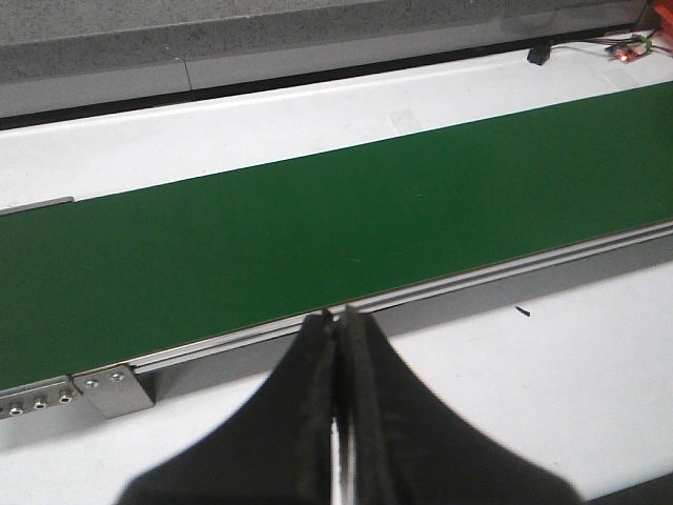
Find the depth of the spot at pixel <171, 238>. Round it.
39 cm
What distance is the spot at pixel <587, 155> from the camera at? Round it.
44 cm
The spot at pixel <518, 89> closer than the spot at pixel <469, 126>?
nope
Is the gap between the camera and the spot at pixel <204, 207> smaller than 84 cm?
yep
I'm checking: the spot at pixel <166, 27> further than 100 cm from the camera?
nope
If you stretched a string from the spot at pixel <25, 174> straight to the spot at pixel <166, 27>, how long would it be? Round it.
20 cm
